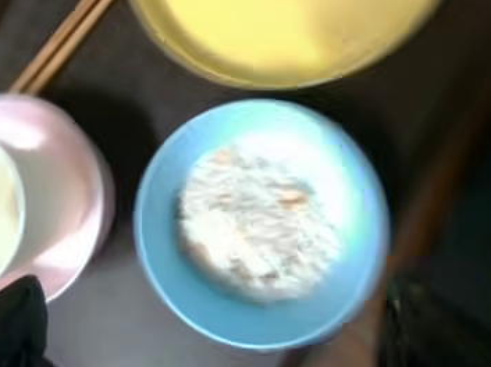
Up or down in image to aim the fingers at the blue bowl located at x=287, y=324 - Down.
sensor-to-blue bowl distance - 240 mm.
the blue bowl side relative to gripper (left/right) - Right.
